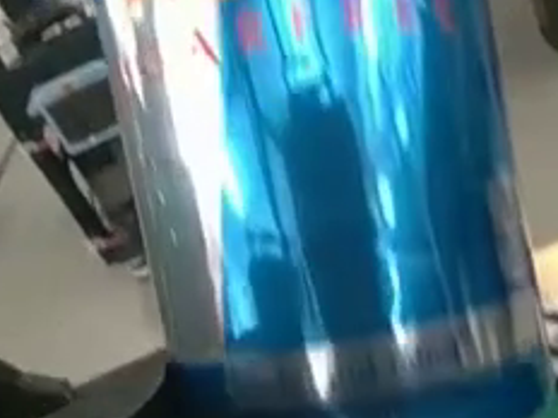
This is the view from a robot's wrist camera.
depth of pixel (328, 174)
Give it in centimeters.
Approx. 9 cm.

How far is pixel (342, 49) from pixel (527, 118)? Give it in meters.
Approx. 2.53 m.

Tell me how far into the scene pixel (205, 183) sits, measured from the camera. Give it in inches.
Approx. 4 in.

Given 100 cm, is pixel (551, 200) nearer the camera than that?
No.

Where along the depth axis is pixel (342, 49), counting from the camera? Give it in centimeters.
Approx. 9 cm.

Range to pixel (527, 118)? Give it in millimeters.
Approx. 2472 mm.

